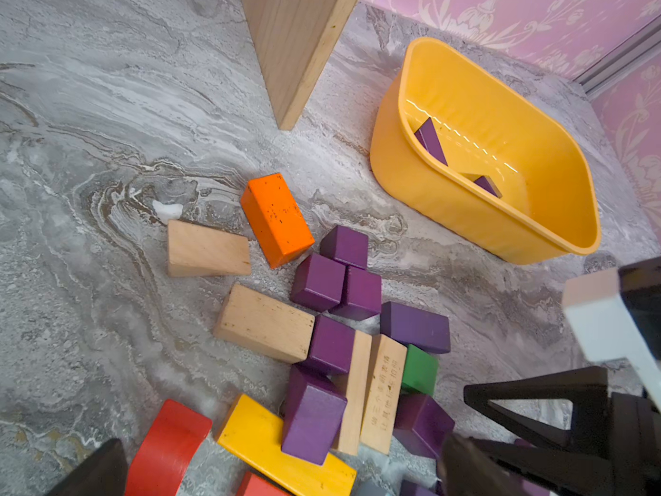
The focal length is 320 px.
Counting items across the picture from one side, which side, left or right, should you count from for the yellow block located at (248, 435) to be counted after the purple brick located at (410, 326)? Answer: right
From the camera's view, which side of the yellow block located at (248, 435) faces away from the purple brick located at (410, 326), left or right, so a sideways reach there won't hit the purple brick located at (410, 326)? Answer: left
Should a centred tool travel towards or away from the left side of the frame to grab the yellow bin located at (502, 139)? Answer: away from
